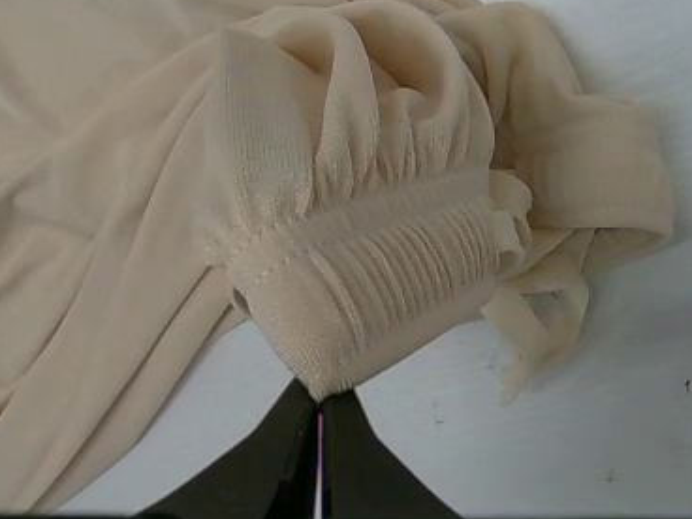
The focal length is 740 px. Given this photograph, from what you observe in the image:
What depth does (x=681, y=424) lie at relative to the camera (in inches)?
10.89

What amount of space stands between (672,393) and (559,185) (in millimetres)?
98

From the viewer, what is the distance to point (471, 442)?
308 mm

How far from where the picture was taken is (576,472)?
297mm

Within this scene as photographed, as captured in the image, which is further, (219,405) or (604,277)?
(219,405)

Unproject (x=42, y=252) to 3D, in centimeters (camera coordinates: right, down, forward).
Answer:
(-14.3, -0.3, 34.8)

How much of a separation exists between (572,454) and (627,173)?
0.403 feet

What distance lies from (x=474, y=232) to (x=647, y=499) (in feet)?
0.623

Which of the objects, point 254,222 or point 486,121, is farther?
point 486,121

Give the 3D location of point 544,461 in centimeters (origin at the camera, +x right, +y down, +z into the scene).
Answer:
(8.2, 8.4, 30.0)

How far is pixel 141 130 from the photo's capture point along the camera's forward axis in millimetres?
311

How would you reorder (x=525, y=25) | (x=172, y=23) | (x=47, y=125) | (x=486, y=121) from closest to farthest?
(x=486, y=121) < (x=525, y=25) < (x=172, y=23) < (x=47, y=125)

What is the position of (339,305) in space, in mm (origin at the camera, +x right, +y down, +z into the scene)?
(-1, 8, 132)

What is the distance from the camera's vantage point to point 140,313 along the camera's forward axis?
13.40 inches

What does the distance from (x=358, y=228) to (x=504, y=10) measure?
13.6 cm

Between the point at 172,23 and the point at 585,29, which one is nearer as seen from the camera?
the point at 585,29

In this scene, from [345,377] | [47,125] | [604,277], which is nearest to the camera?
[345,377]

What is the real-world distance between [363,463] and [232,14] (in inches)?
9.05

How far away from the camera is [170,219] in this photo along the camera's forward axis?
319 millimetres

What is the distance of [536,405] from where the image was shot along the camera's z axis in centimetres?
29.3

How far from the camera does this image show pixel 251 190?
0.441 feet

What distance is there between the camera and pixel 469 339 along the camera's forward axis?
0.294 m

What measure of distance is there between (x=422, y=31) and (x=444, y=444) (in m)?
0.183
